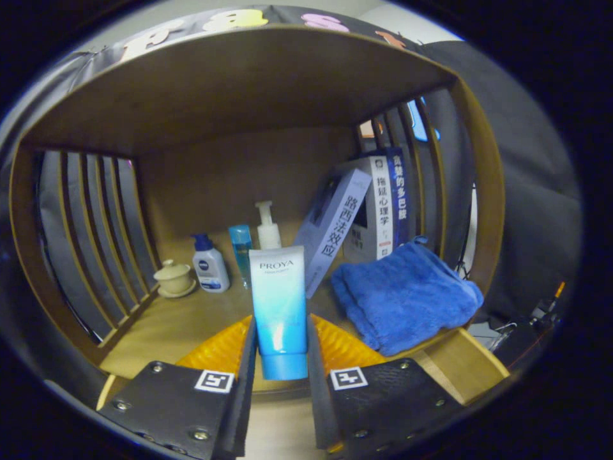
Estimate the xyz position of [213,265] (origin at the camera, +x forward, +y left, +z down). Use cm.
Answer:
(36.3, 17.5, 7.7)

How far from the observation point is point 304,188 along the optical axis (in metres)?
0.467

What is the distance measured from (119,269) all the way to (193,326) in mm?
182

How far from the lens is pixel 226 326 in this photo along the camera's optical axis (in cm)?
27.5

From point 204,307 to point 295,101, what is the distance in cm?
44.5

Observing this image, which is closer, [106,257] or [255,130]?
[106,257]

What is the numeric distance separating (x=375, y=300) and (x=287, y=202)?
1.039 ft

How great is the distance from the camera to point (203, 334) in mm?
250

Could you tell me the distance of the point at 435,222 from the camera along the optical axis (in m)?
0.295

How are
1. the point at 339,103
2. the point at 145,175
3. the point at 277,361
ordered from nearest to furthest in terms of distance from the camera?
the point at 277,361 → the point at 339,103 → the point at 145,175

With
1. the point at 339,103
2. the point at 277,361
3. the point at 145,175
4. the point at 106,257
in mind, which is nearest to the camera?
the point at 277,361

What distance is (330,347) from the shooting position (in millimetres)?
92

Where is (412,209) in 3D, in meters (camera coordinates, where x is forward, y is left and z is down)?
(0.336, -0.188, -0.042)

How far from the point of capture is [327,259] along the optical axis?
33.1 cm

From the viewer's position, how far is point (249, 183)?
43.6cm

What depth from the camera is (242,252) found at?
1.257 feet

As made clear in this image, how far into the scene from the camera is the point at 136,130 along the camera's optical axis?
0.218 metres

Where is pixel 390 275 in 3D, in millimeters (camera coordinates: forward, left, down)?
(280, -123, 72)

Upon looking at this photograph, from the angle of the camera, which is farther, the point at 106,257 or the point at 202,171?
the point at 202,171

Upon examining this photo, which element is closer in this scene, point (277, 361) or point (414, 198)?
point (277, 361)

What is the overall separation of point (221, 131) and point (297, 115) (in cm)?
16.1

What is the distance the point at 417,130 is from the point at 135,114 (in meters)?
0.423

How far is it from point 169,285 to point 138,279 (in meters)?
0.076
